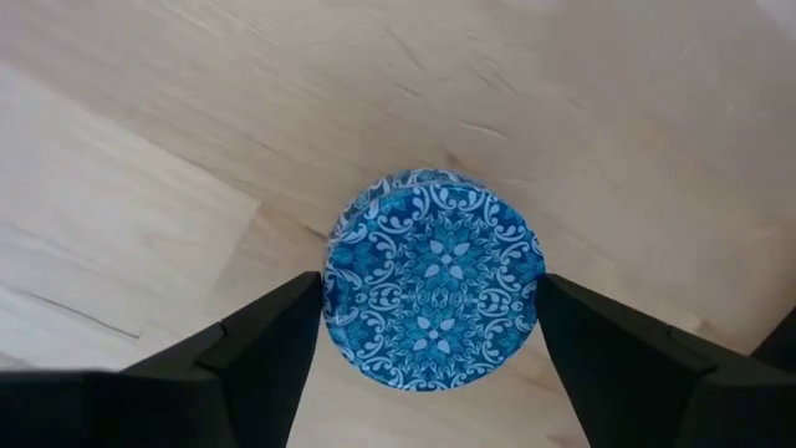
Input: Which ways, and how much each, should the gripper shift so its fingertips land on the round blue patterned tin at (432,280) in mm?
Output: left: 1, up: 6 and back: 6
